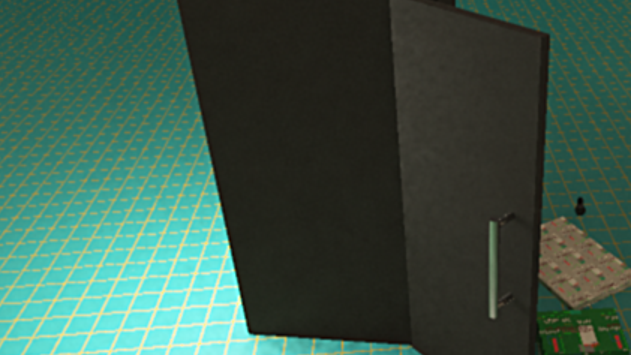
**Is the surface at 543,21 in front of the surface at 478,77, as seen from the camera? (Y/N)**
N

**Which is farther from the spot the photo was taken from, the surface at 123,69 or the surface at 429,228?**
The surface at 123,69

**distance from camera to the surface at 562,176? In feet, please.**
5 feet

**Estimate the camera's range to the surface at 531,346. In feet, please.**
3 feet

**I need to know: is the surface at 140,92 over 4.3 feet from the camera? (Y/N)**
Y

